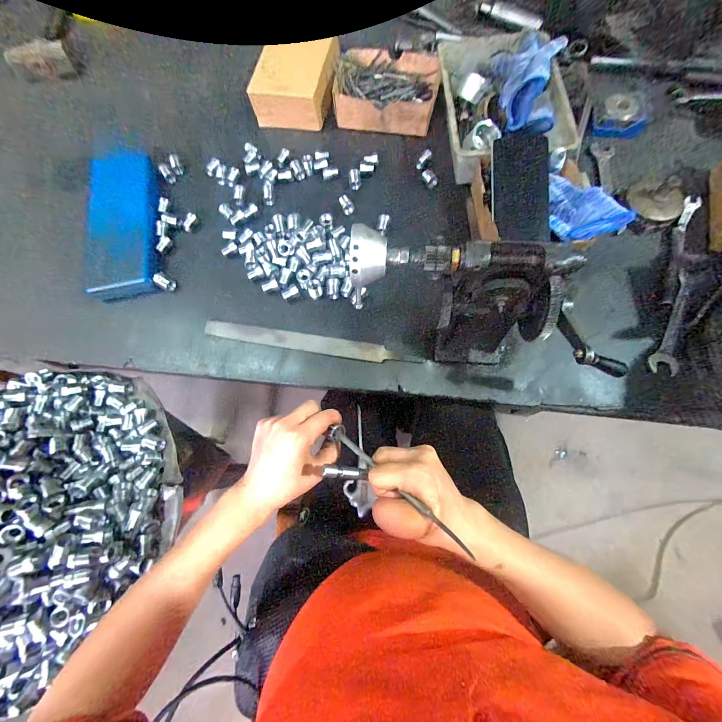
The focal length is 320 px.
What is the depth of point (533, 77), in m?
0.429
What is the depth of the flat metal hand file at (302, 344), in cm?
43.0
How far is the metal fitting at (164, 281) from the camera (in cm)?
45.8
